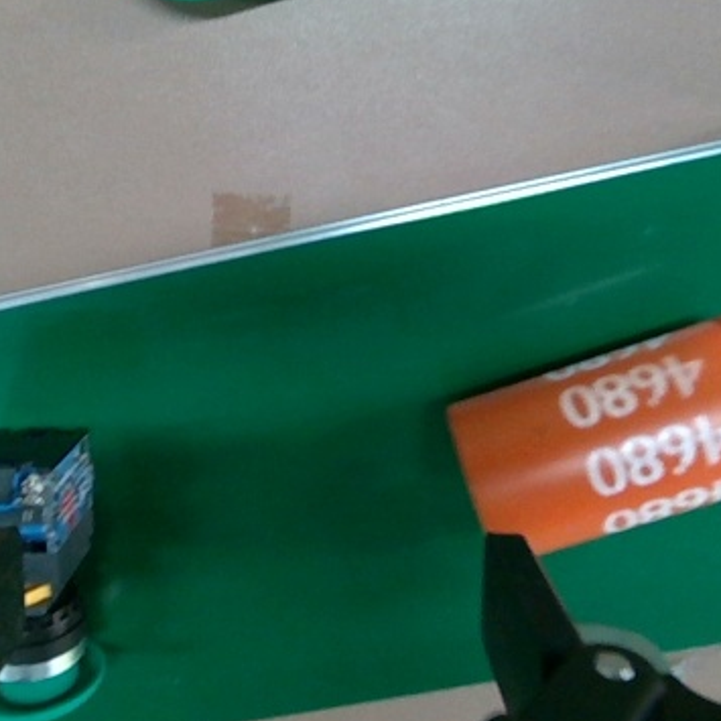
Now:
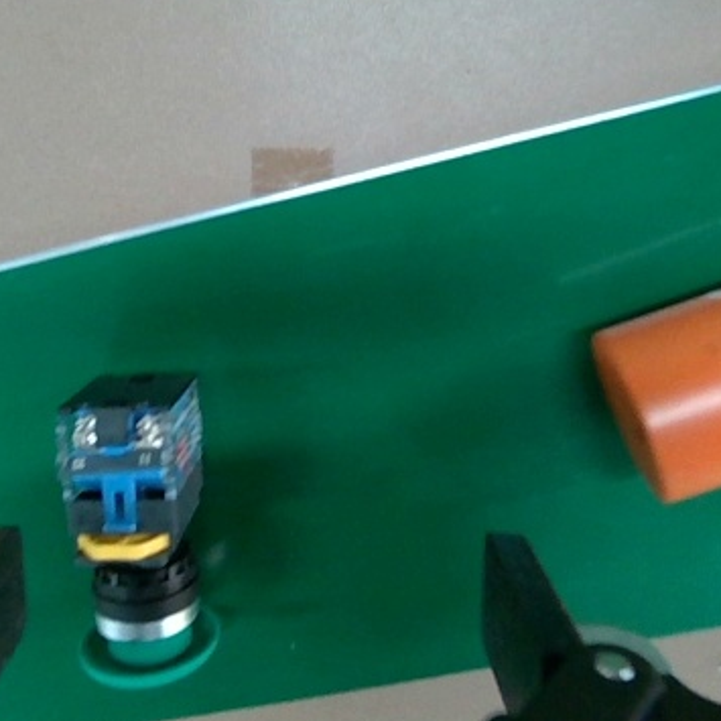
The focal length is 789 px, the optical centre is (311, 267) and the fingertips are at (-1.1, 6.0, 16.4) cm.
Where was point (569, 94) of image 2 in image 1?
[514, 151]
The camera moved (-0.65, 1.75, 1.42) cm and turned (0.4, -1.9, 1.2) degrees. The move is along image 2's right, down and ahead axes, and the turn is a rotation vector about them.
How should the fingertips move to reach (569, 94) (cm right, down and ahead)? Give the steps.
Same point in image 1: (514, 151)
Lens distortion: small
Corrected for the turn = (514, 151) rotated by (-0.4, 1.9, -1.2) degrees = (539, 151)
Parallax in y = 151 − 94 = 57 px
Pixels from centre = 151 − 267 = -116 px
Depth = (focal length × move down − pixels from centre × move ahead) / parallax = (789 × 1.75 − (-116) × 1.42) / 57 = (1380.75 − (-164.72)) / 57 = 1545.47 / 57 = 27.1 cm
Right of the camera = (x − centre x) × depth / focal length = (569 − 311) × 27.1 / 789 = 8.9 cm
Down from the camera = (y − centre y) × depth / focal length = (94 − 267) × 27.1 / 789 = -5.9 cm
Offset = (right, down, depth) − fingertips = (8.9, -5.9, 27.1) − (-1.1, 6.0, 16.4) = (10.0, -11.9, 10.7) cm
Between the fingers? no
